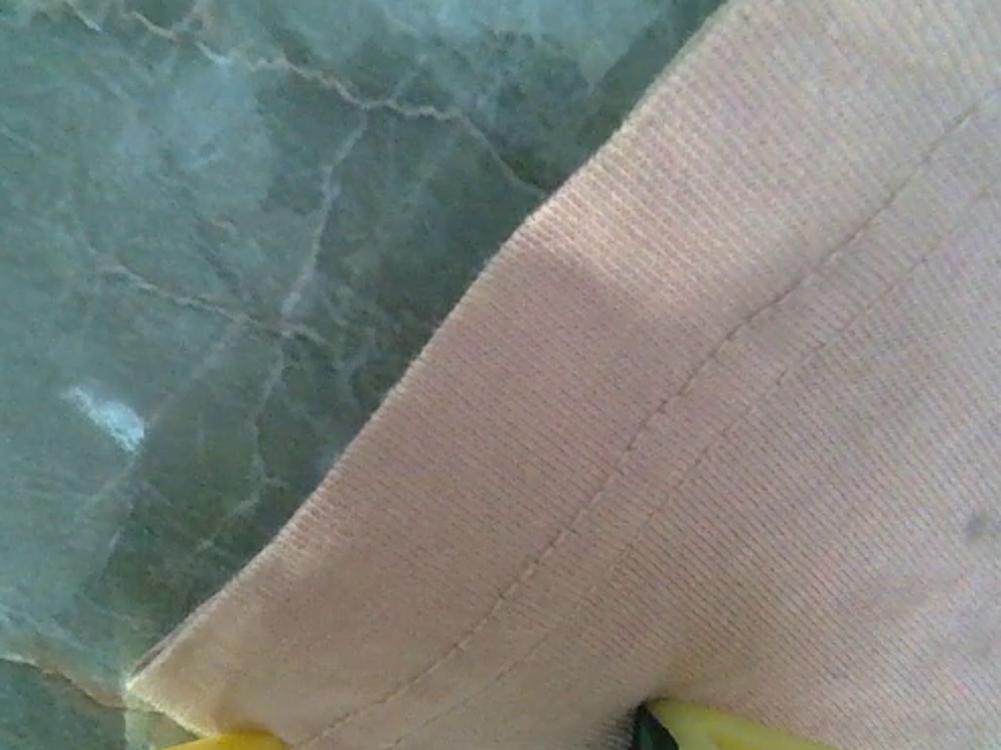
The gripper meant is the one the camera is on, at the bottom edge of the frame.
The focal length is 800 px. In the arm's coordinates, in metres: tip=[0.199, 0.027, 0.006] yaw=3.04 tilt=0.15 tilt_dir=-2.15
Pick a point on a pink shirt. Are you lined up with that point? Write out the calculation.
Pink shirt: at (777, 404)
Spot straight below the gripper: (452, 741)
Offset right in the picture ≈ 0.034 m
Offset up in the picture ≈ 0.040 m
Picture right, in the arm's axes = (cos(yaw), sin(yaw)) = (cos(3.04), sin(3.04)) = (-0.995, 0.101)
Picture up, in the arm's axes = (-sin(yaw), cos(yaw)) = (-0.101, -0.995)
Move = offset right * picture right + offset up * picture up = 0.034 * (-0.995, 0.101) + 0.040 * (-0.101, -0.995) = (-0.038, -0.036) m
Goal = tip + move = (0.199, 0.027) + (-0.038, -0.036) = (0.161, -0.009) m
Length of the move = sqrt((-0.038)^2 + (-0.036)^2) = 0.052 m
Lined up (within 0.02 m)? 0.052 >= 0.02, so no
